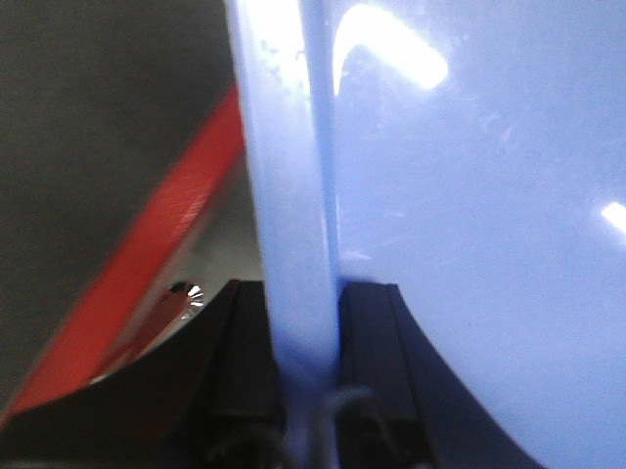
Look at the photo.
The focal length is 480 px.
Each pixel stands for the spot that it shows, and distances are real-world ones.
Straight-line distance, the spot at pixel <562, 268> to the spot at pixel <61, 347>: twenty-six centimetres.
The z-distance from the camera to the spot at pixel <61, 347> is twenty-eight centimetres.
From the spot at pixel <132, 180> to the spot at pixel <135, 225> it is three centimetres.
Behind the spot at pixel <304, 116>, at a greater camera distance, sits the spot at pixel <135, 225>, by twenty-one centimetres.
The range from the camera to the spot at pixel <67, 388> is twenty-six centimetres.
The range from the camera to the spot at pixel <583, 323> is thirteen centimetres.
